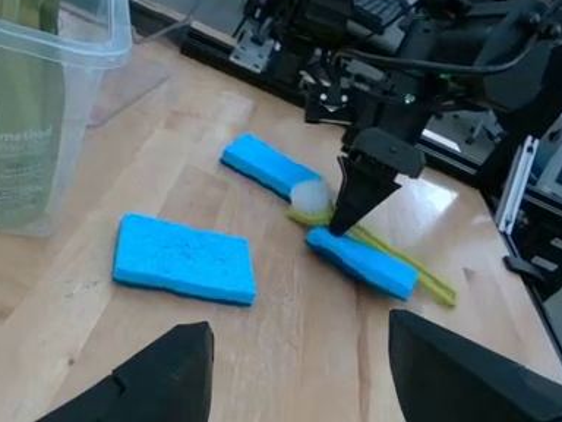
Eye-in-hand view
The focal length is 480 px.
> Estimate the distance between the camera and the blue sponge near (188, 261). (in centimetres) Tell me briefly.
The camera is 35.4 cm from the blue sponge near (188, 261).
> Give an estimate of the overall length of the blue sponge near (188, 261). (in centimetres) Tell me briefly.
Maybe 10.3 cm.
